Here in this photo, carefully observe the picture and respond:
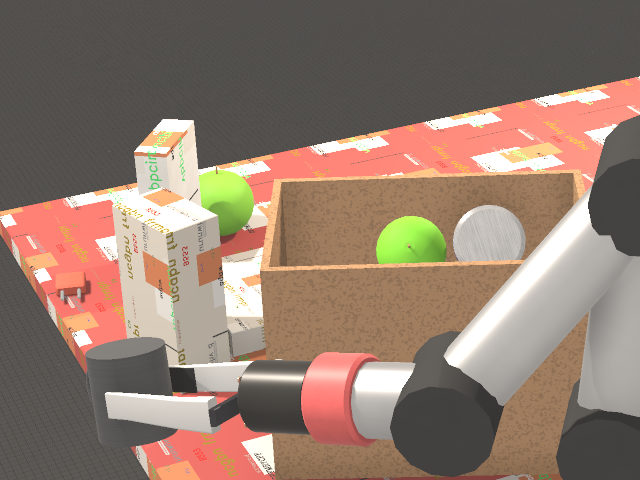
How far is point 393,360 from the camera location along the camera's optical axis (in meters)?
1.596

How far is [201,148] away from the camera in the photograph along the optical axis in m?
4.000

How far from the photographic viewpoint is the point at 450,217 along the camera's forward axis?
174.3cm

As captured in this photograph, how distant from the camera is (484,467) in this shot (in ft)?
5.386

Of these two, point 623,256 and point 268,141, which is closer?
point 623,256

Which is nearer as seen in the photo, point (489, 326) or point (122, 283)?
point (489, 326)

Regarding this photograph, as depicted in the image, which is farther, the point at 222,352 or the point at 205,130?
the point at 205,130

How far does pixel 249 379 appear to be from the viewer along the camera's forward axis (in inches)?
54.38

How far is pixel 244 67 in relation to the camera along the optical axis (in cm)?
446.2

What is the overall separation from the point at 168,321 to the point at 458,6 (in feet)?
10.343

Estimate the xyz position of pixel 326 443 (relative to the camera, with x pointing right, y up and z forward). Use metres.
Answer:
(0.005, -0.157, 1.360)

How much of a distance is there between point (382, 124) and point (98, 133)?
662 millimetres

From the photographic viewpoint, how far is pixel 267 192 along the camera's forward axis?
2.248 meters

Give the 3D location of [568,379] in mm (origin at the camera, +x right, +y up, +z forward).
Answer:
(225, -126, 1597)

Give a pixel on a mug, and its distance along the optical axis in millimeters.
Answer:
(127, 375), 1434 millimeters

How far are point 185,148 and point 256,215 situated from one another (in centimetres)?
20.8

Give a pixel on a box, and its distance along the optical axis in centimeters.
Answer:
[172,276], 175.0 centimeters

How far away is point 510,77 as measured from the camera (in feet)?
14.108

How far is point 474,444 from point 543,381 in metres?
0.332
